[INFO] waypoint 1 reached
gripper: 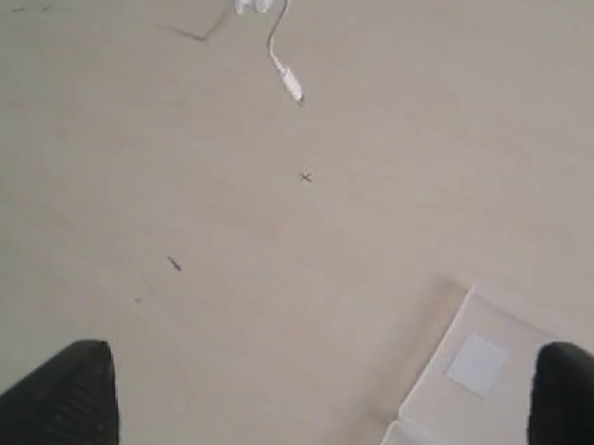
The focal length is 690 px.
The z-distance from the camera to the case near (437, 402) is 39.0 cm.
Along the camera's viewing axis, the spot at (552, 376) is 10.5 cm out.
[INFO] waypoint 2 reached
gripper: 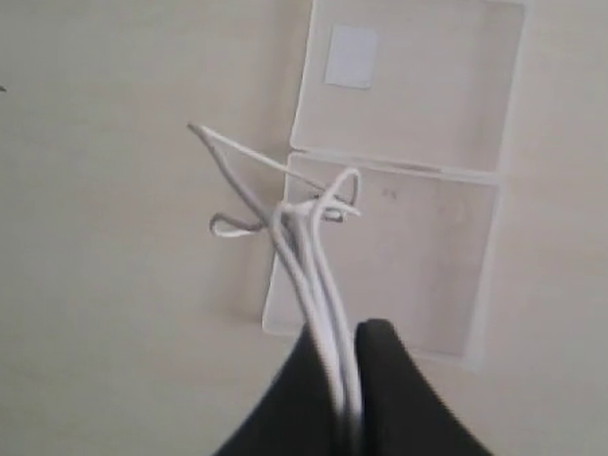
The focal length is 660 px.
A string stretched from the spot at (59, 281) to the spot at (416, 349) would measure 19.9 cm.
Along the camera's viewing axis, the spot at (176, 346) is 37.0 cm out.
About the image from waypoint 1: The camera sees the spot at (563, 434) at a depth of 9.8 cm.
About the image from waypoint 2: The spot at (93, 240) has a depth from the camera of 37.6 cm.
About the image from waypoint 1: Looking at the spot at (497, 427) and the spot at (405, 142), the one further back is the spot at (405, 142).
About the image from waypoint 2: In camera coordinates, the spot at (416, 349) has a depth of 34.6 cm.
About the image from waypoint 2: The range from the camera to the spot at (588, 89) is 32.7 cm.
